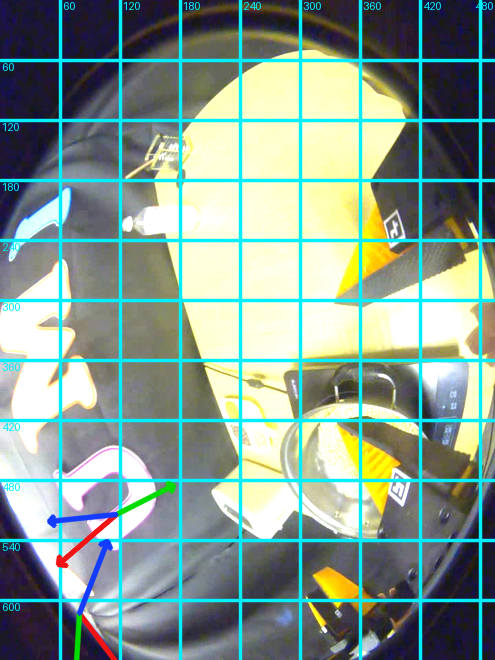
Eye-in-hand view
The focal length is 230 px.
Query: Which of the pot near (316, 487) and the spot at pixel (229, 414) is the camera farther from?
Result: That's the spot at pixel (229, 414).
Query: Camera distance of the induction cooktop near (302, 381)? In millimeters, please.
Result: Its depth is about 306 mm.
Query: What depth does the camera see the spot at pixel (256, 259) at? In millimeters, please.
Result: Looks like 384 mm.
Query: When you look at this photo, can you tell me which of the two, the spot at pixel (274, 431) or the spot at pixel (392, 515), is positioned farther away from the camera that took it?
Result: The spot at pixel (274, 431) is deeper.
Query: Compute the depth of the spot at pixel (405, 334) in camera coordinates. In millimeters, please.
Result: That's 228 mm.
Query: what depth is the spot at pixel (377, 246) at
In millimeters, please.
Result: That's 87 mm.
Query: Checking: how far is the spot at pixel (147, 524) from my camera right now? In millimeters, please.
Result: Around 337 mm.
